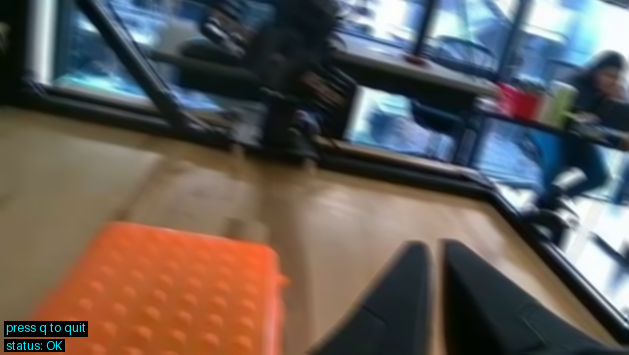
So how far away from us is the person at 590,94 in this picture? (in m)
~2.87 m
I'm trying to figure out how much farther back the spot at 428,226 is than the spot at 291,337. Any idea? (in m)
~0.26 m
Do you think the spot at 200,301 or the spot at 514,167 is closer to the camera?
the spot at 200,301
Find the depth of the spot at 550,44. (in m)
~3.54 m
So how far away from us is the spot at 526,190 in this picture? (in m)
~3.62 m
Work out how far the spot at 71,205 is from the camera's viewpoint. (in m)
~0.50 m
